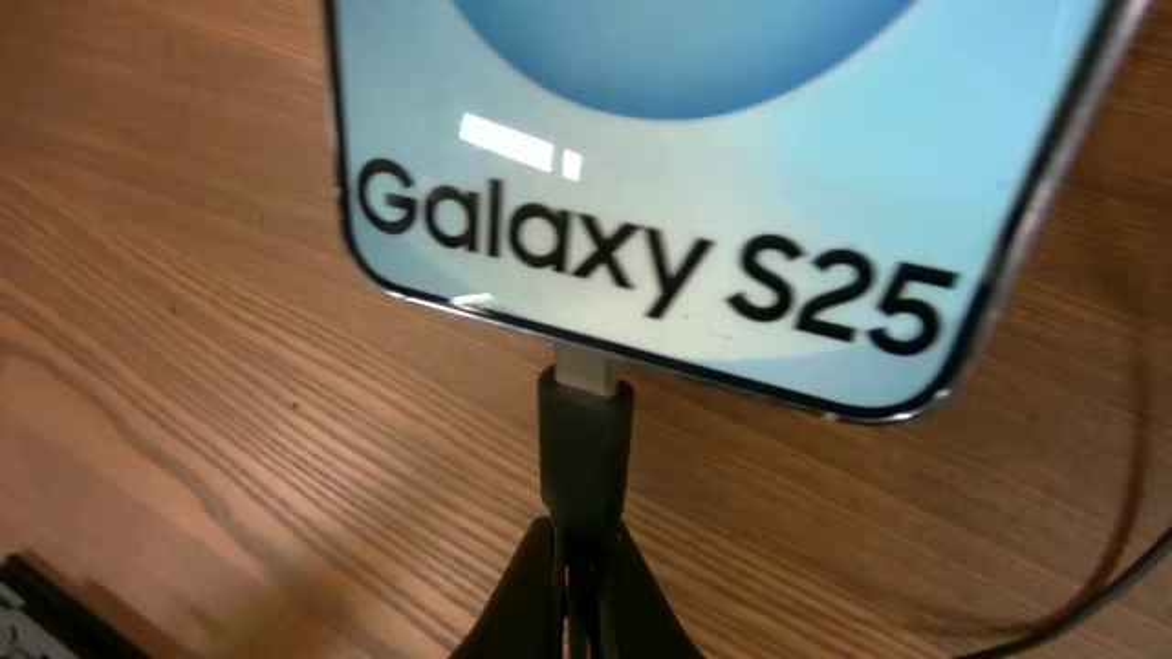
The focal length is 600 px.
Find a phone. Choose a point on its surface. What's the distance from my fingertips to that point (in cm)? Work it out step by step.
Where the fingertips would meet: pixel (578, 545), depth ~ 9.5 cm
Phone: pixel (718, 189), depth ~ 5.1 cm
Ahead = object depth - fingertip depth = 5.1 - 9.5 = -4.4 cm
Right of the fingertips ~ 1.2 cm
Down from the fingertips ~ -4.7 cm
Distance = sqrt(ahead**2 + right**2 + down**2) = sqrt((-4.4)**2 + 1.2**2 + (-4.7)**2) = 6.5 cm
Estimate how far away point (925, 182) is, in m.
0.045
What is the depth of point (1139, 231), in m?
0.213
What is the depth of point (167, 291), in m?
0.346
